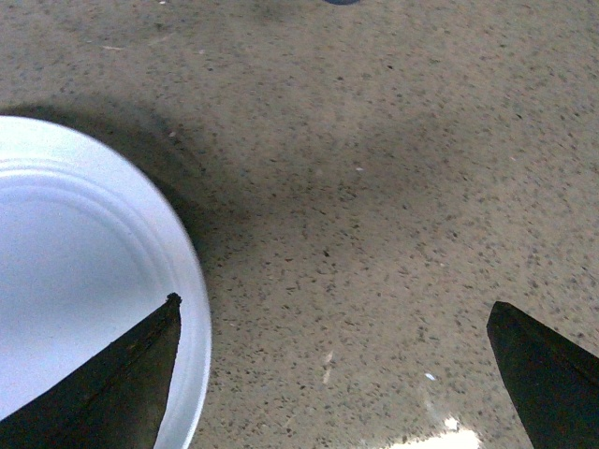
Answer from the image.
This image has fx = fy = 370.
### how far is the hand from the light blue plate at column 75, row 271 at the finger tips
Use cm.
The light blue plate at column 75, row 271 sits 16.3 cm from the gripper's fingertips.

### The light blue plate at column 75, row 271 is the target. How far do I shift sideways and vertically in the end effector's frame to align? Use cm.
The alignment correction needed for the light blue plate at column 75, row 271 in the gripper's frame is 12.9 cm to the left and 5.0 cm down.

